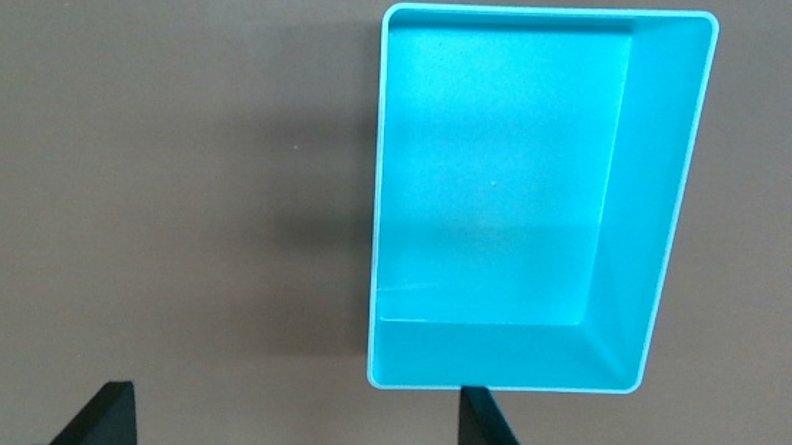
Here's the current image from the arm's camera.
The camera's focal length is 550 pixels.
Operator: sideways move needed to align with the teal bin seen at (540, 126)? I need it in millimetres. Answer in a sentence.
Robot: Lining my fingers up with the teal bin seen at (540, 126) takes a sideways move of 201mm right.
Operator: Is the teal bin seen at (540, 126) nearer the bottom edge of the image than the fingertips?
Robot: No.
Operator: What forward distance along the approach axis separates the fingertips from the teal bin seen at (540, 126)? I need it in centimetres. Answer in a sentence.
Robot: The axial distance from the jaws to the teal bin seen at (540, 126) is 35.8cm.
